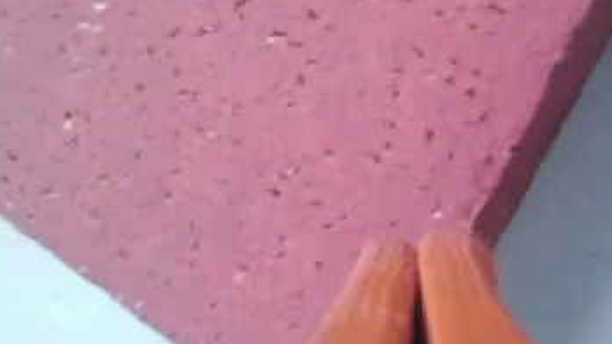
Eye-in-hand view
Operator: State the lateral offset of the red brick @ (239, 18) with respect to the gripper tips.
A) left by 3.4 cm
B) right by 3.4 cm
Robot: A
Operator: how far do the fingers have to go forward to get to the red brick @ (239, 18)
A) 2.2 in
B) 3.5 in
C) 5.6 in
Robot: A
